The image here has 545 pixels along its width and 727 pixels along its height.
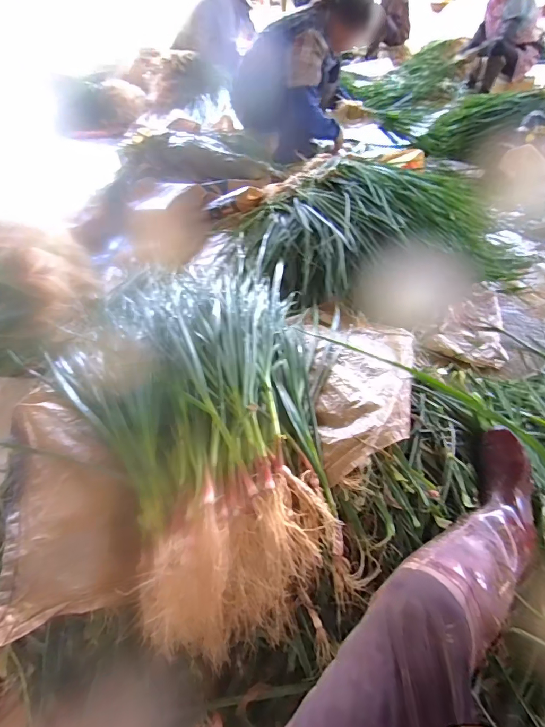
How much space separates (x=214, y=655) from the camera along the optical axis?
554mm

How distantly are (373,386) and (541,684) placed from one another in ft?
1.53

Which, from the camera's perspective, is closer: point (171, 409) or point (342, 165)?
point (171, 409)

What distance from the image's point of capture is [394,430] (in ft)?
2.05

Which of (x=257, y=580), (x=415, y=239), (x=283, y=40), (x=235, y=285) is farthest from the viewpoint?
(x=283, y=40)

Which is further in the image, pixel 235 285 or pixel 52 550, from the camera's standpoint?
pixel 235 285

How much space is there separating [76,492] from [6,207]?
177.1cm

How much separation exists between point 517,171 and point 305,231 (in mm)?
1291

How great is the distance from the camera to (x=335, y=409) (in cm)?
70.4

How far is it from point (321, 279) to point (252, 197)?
43.6 cm

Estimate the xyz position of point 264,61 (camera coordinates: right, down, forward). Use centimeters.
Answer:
(-3.6, -137.2, 178.3)

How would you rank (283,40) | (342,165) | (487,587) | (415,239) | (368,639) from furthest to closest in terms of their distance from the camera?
(283,40), (342,165), (415,239), (487,587), (368,639)

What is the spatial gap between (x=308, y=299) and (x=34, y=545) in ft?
2.53

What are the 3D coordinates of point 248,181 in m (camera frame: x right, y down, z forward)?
(-0.088, -0.652, 1.415)

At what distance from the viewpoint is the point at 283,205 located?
1200mm

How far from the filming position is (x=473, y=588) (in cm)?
45.3

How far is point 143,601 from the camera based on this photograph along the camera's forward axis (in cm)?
57.1

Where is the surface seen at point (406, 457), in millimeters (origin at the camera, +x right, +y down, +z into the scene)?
(225, 158, 678)

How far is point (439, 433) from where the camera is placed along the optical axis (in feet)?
2.33

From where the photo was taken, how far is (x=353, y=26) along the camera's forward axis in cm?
162.8

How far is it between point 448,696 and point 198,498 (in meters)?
0.34

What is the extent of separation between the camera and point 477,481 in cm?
68.8

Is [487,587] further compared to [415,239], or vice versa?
[415,239]
